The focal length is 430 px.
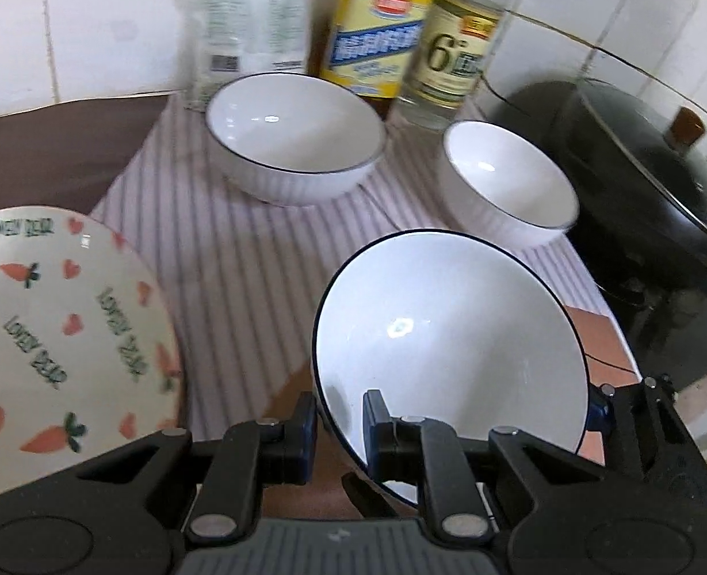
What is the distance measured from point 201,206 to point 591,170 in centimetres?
33.5

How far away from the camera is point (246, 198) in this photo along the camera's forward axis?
0.291 metres

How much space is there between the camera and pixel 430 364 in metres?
0.185

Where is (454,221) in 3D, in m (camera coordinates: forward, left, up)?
(0.336, -0.081, 0.053)

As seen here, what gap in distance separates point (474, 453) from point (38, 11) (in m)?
0.419

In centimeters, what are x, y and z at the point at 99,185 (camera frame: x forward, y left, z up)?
(26.5, 18.0, 7.5)

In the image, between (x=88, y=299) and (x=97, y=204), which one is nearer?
(x=88, y=299)

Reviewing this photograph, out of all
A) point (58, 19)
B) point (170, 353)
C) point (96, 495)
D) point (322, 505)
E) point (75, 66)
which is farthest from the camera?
point (75, 66)

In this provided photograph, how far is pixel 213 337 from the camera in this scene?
0.746ft

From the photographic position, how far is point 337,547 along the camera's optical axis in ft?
0.178

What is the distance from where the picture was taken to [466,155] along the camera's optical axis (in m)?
0.329

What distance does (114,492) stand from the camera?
5.9 centimetres

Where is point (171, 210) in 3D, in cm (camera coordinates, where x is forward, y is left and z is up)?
(26.8, 12.1, 5.2)

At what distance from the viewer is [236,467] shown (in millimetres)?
77

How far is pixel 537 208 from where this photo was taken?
1.087 ft

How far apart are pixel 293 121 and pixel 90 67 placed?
205 mm

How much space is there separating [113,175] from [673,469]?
1.212 ft

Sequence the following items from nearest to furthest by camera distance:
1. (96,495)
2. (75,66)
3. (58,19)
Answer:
1. (96,495)
2. (58,19)
3. (75,66)

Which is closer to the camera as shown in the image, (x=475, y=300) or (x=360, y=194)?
(x=475, y=300)

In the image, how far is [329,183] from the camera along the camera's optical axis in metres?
0.248

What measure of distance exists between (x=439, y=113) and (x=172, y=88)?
0.840ft

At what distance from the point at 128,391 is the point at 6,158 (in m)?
0.250

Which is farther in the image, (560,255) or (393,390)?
(560,255)
